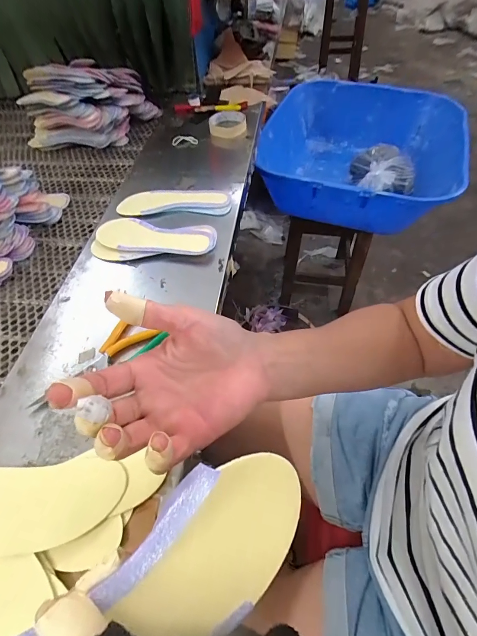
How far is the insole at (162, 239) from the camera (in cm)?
51.3
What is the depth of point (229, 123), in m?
0.702
